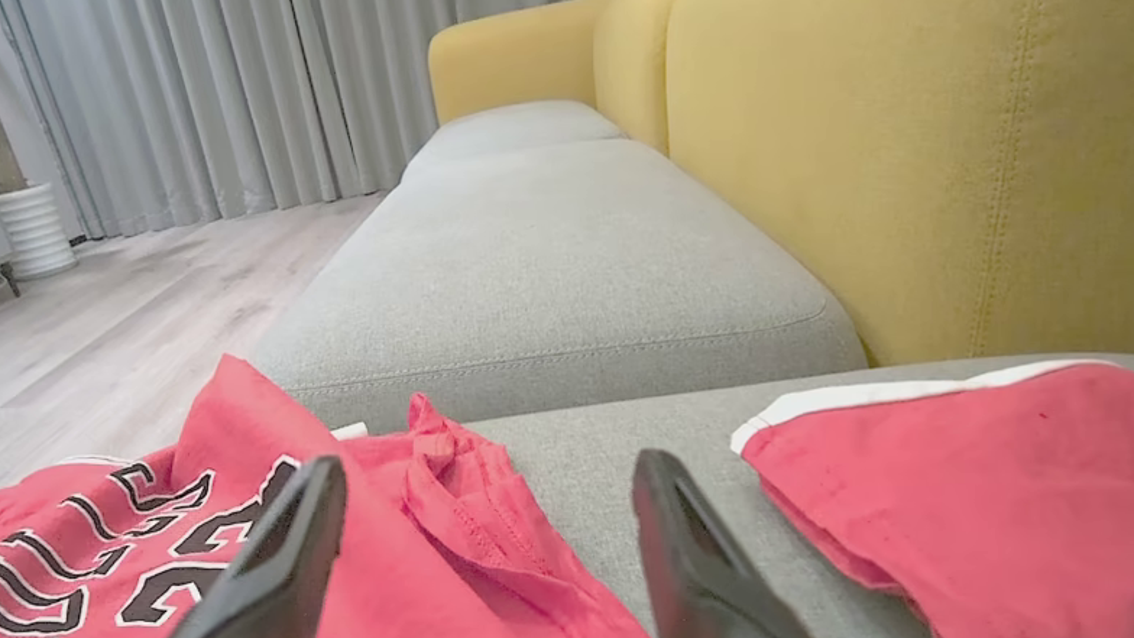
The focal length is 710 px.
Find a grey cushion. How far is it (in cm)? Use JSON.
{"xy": [553, 279], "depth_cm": 64.6}
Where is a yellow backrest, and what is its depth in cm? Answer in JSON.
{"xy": [1034, 60], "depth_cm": 41.7}
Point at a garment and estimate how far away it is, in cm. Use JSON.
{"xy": [1040, 496], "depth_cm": 21.1}
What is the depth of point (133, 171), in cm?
353.1
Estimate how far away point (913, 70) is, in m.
0.504
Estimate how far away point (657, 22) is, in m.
1.420
